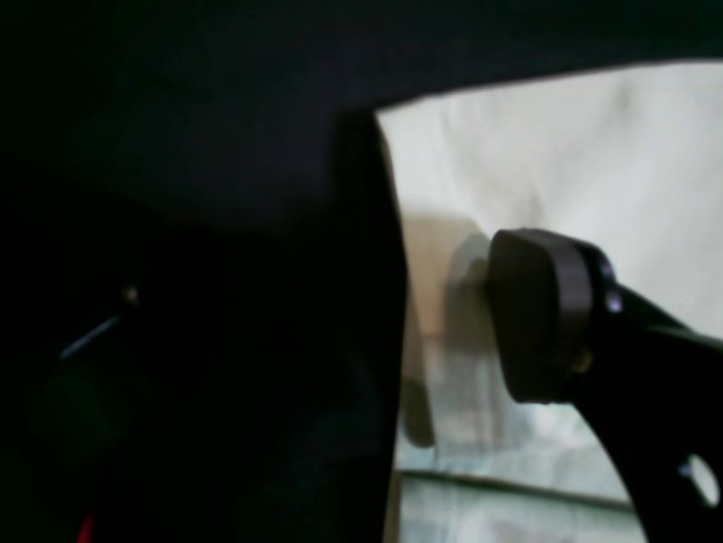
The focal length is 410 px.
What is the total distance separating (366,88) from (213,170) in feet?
0.202

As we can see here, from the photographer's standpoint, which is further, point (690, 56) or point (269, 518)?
point (269, 518)

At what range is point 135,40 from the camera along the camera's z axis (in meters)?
0.147

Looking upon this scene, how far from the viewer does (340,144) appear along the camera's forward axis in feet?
0.460

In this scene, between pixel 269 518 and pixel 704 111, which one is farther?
pixel 269 518

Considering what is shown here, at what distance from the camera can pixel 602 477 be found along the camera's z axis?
14.3 centimetres

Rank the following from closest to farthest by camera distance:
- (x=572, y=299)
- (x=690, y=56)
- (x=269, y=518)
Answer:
(x=572, y=299) < (x=690, y=56) < (x=269, y=518)

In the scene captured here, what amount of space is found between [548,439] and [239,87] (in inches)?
6.02

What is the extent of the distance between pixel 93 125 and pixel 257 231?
7.5 cm

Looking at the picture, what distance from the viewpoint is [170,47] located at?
5.73 inches

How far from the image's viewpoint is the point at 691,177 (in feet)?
0.410

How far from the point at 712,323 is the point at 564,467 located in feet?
0.225

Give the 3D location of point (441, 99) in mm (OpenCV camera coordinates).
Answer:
(26, -55, 131)

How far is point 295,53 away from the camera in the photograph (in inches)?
5.46

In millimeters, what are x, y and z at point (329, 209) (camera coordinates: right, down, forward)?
(-11, -22, 144)

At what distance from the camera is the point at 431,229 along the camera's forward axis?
4.63 inches

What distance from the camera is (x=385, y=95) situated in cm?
13.6

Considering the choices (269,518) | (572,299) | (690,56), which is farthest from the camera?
(269,518)

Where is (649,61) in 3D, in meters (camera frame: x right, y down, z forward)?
(0.087, -0.064, 0.123)

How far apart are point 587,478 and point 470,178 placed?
114 mm

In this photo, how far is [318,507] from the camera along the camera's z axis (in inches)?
6.51

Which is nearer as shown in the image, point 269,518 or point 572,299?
point 572,299

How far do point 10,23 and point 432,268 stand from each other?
18.3 cm
